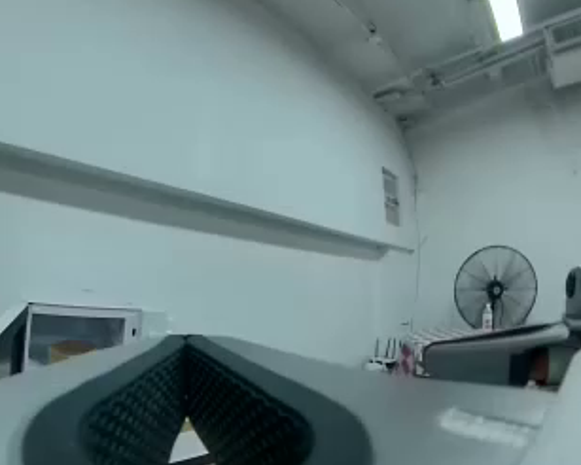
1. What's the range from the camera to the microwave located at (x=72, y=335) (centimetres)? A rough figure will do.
Looks like 68 centimetres.
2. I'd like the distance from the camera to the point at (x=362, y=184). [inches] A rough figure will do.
Looks like 105 inches.
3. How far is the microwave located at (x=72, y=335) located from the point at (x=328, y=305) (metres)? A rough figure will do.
Around 1.93 metres.
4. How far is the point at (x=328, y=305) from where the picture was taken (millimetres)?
Its depth is about 2355 millimetres.
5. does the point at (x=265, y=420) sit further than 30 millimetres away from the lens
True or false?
true
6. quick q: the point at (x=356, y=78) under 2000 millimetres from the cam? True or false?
false
